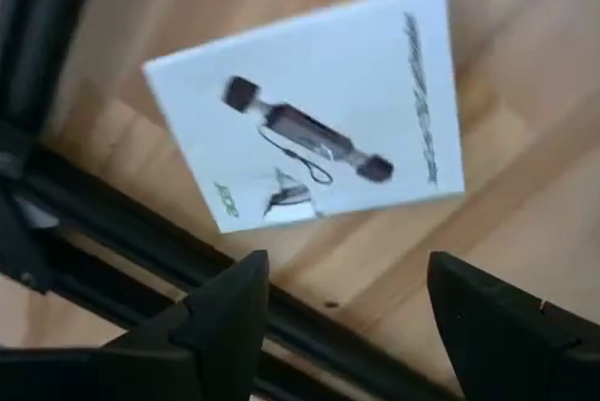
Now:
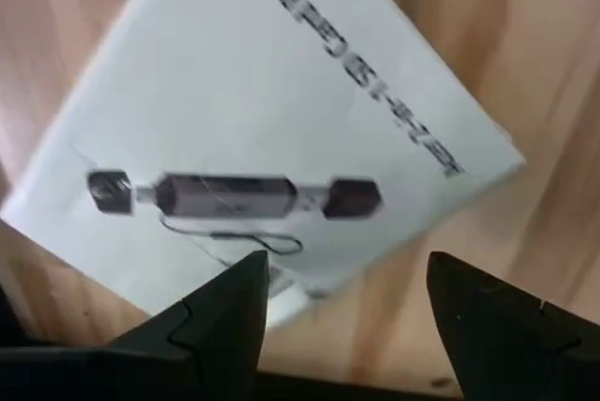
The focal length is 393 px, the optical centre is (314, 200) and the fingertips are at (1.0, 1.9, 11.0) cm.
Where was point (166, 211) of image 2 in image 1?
[267, 123]
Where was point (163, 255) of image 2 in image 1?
[246, 146]
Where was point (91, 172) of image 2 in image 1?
[236, 77]
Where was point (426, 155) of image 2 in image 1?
[425, 166]
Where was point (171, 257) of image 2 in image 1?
[249, 150]
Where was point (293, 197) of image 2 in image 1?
[346, 152]
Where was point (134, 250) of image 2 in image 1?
[228, 134]
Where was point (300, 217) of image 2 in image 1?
[342, 165]
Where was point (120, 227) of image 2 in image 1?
[228, 117]
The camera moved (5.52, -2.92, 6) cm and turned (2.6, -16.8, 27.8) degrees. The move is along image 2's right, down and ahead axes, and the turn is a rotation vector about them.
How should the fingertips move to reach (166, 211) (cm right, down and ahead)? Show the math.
Same point in image 1: (267, 123)
Lens distortion: small
Corrected for the turn = (267, 123) rotated by (-2.6, 16.8, -27.8) degrees = (352, 144)
Parallax in x = 352 − 166 = 186 px
Pixels from centre = 352 − 314 = 38 px
Depth = (focal length × move right − pixels from centre × move ahead) ÷ parallax = (393 × 5.52 − 38 × 6) ÷ 186 = (2169.36 − 228) ÷ 186 = 1941.36 ÷ 186 = 10.4 cm
Right of the camera = (x − centre x) × depth ÷ focal length = (166 − 314) × 10.4 ÷ 393 = -3.9 cm
Down from the camera = (y − centre y) × depth ÷ focal length = (211 − 200) × 10.4 ÷ 393 = 0.3 cm
From the fingertips = (right, down, depth) − fingertips = (-3.9, 0.3, 10.4) − (1.0, 1.9, 11.0) = (-4.9, -1.6, -0.6) cm
Would closing now pinch that exact spot? maybe
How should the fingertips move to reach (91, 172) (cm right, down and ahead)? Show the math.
Same point in image 1: (236, 77)
Lens distortion: small
Corrected for the turn = (236, 77) rotated by (-2.6, 16.8, -27.8) degrees = (306, 121)
Parallax in x = 306 − 91 = 215 px
Pixels from centre = 306 − 314 = -8 px
Depth = (focal length × move right − pixels from centre × move ahead) ÷ parallax = (393 × 5.52 − (-8) × 6) ÷ 215 = (2169.36 − (-48)) ÷ 215 = 2217.36 ÷ 215 = 10.3 cm
Right of the camera = (x − centre x) × depth ÷ focal length = (91 − 314) × 10.3 ÷ 393 = -5.8 cm
Down from the camera = (y − centre y) × depth ÷ focal length = (172 − 200) × 10.3 ÷ 393 = -0.7 cm
From the fingertips = (right, down, depth) − fingertips = (-5.8, -0.7, 10.3) − (1.0, 1.9, 11.0) = (-6.8, -2.6, -0.7) cm
Would closing now pinch that exact spot? no
